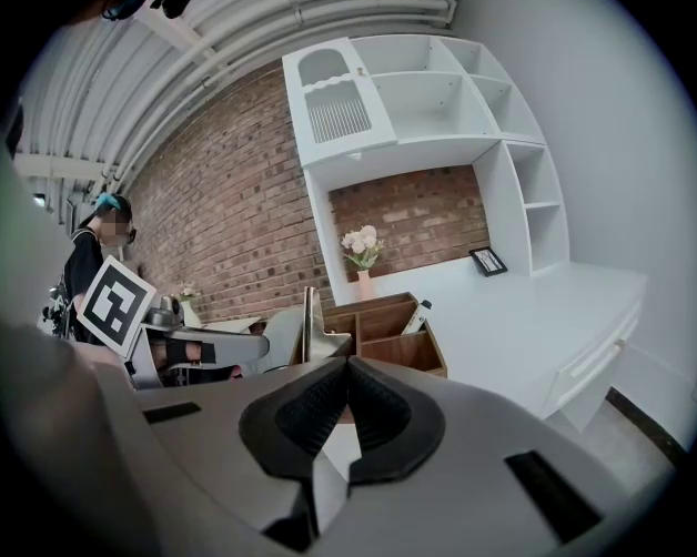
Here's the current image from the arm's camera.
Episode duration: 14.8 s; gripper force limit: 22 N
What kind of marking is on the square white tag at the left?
A blocky black-and-white marker pattern

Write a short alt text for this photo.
A gripper points toward a white desk with shelves, a wooden organizer and a vase of flowers in front of a brick wall.

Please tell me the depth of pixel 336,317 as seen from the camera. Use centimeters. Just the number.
27.0

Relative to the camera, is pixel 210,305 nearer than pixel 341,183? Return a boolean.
false

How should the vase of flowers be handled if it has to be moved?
Grip the vase gently around its body and keep it upright so that it doesn't tip or crush the flowers.

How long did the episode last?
The episode lasted 14.8 s.

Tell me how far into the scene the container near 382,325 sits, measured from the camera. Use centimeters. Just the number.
26.0

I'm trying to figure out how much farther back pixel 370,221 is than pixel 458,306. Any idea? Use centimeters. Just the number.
32.3

